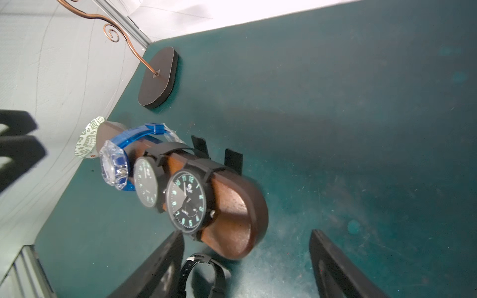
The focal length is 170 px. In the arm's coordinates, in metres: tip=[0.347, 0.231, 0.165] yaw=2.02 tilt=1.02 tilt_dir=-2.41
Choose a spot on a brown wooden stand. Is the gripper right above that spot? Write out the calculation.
Brown wooden stand: at (237, 229)
Where the gripper would land: (245, 240)
Offset right in the picture ≈ -0.005 m
Offset up in the picture ≈ 0.006 m
Picture right, in the arm's axes = (cos(yaw), sin(yaw)) = (cos(2.02), sin(2.02)) = (-0.434, 0.901)
Picture up, in the arm's axes = (-sin(yaw), cos(yaw)) = (-0.901, -0.434)
Move = offset right × picture right + offset up × picture up = -0.005 × (-0.434, 0.901) + 0.006 × (-0.901, -0.434) = (-0.003, -0.007) m
Target = tip + move = (0.347, 0.231) + (-0.003, -0.007) = (0.344, 0.224) m
Distance to move = √((-0.003)² + (-0.007)²) = 0.008 m
Lined up (within 0.02 m)? 0.008 < 0.02, so yes
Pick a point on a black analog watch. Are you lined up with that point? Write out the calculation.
Black analog watch: at (189, 191)
Where the gripper would land: (245, 240)
Offset right in the picture ≈ -0.035 m
Offset up in the picture ≈ 0.026 m
Picture right, in the arm's axes = (cos(yaw), sin(yaw)) = (cos(2.02), sin(2.02)) = (-0.434, 0.901)
Picture up, in the arm's axes = (-sin(yaw), cos(yaw)) = (-0.901, -0.434)
Move = offset right × picture right + offset up × picture up = -0.035 × (-0.434, 0.901) + 0.026 × (-0.901, -0.434) = (-0.008, -0.043) m
Target = tip + move = (0.347, 0.231) + (-0.008, -0.043) = (0.339, 0.188) m
Distance to move = √((-0.008)² + (-0.043)²) = 0.044 m
Lined up (within 0.02 m)? 0.044 ≥ 0.02, so no
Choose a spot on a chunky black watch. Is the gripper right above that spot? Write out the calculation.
Chunky black watch: at (197, 258)
Where the gripper would land: (245, 240)
Offset right in the picture ≈ -0.136 m
Offset up in the picture ≈ -0.021 m
Picture right, in the arm's axes = (cos(yaw), sin(yaw)) = (cos(2.02), sin(2.02)) = (-0.434, 0.901)
Picture up, in the arm's axes = (-sin(yaw), cos(yaw)) = (-0.901, -0.434)
Move = offset right × picture right + offset up × picture up = -0.136 × (-0.434, 0.901) + (-0.021) × (-0.901, -0.434) = (0.078, -0.113) m
Target = tip + move = (0.347, 0.231) + (0.078, -0.113) = (0.425, 0.118) m
Distance to move = √(0.078² + (-0.113)²) = 0.137 m
Lined up (within 0.02 m)? 0.137 ≥ 0.02, so no
